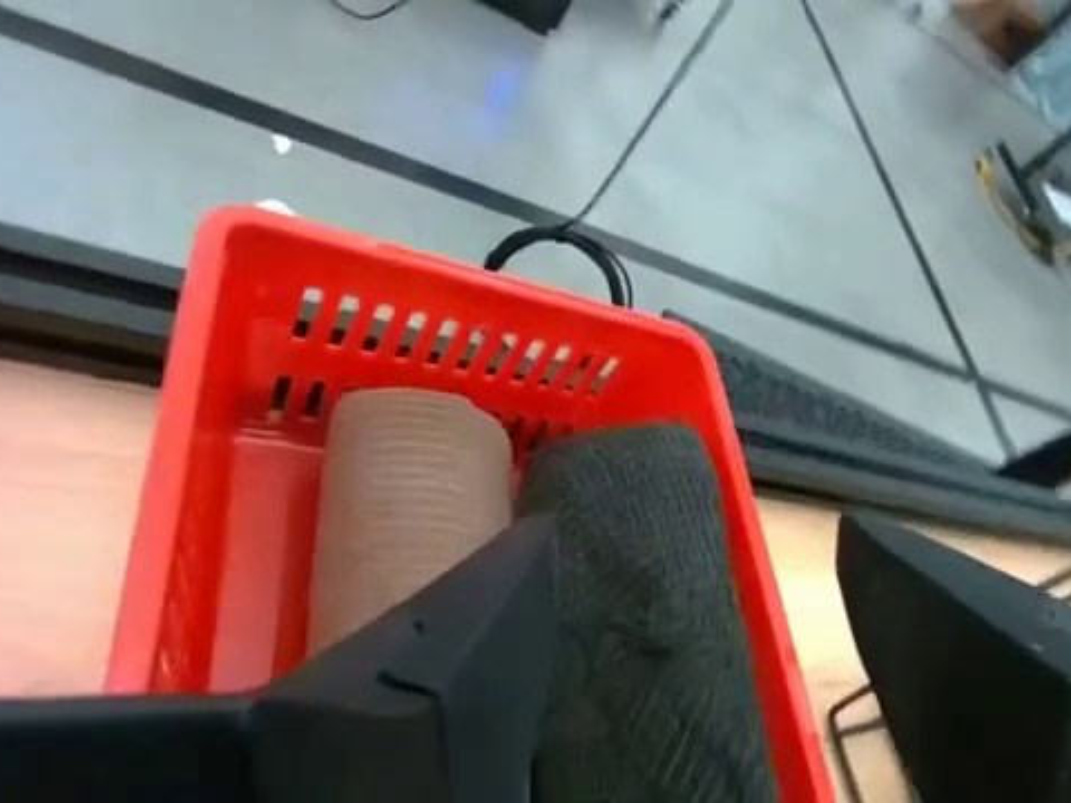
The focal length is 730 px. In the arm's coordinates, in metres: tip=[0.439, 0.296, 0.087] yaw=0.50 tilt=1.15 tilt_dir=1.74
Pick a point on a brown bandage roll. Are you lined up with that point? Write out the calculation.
Brown bandage roll: at (416, 491)
Where the gripper would land, going straight down: (572, 616)
Gap right in the picture ~ -0.029 m
Gap up in the picture ~ 0.022 m
Picture right, in the arm's axes = (cos(yaw), sin(yaw)) = (cos(0.50), sin(0.50)) = (0.878, 0.479)
Picture up, in the arm's axes = (-sin(yaw), cos(yaw)) = (-0.479, 0.878)
Move = gap right * picture right + gap up * picture up = -0.029 * (0.878, 0.479) + 0.022 * (-0.479, 0.878) = (-0.036, 0.005) m
New position = tip + move = (0.439, 0.296) + (-0.036, 0.005) = (0.403, 0.301) m
Length of the move = sqrt((-0.036)**2 + 0.005**2) = 0.036 m
Lined up (within 0.02 m)? 0.036 >= 0.02, so no
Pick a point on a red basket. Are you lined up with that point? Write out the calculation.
Red basket: at (322, 313)
Where the gripper would land, going straight down: (572, 616)
Gap right in the picture ~ -0.057 m
Gap up in the picture ~ 0.050 m
Picture right, in the arm's axes = (cos(yaw), sin(yaw)) = (cos(0.50), sin(0.50)) = (0.878, 0.479)
Picture up, in the arm's axes = (-sin(yaw), cos(yaw)) = (-0.479, 0.878)
Move = gap right * picture right + gap up * picture up = -0.057 * (0.878, 0.479) + 0.050 * (-0.479, 0.878) = (-0.074, 0.017) m
New position = tip + move = (0.439, 0.296) + (-0.074, 0.017) = (0.365, 0.313) m
Length of the move = sqrt((-0.074)**2 + 0.017**2) = 0.076 m
Lined up (within 0.02 m)? 0.076 >= 0.02, so no
